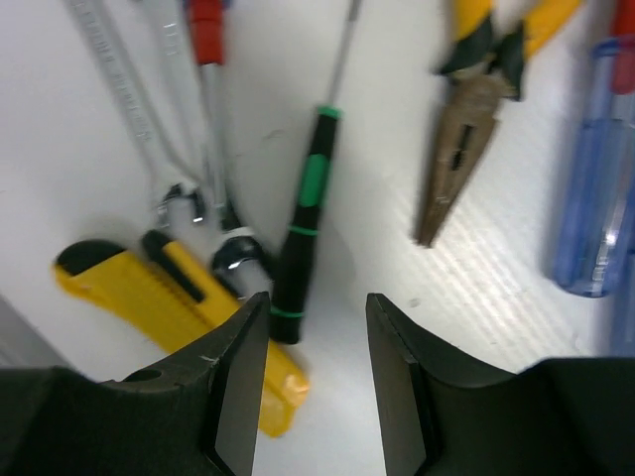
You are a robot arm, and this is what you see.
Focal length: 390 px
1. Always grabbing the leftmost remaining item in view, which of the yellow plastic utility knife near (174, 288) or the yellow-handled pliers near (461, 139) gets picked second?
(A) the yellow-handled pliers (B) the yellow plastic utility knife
A
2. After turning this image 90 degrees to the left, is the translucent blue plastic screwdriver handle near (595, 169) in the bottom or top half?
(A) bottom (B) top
B
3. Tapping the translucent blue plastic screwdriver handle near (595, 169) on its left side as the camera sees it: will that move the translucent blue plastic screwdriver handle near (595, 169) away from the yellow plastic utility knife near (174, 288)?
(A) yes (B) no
A
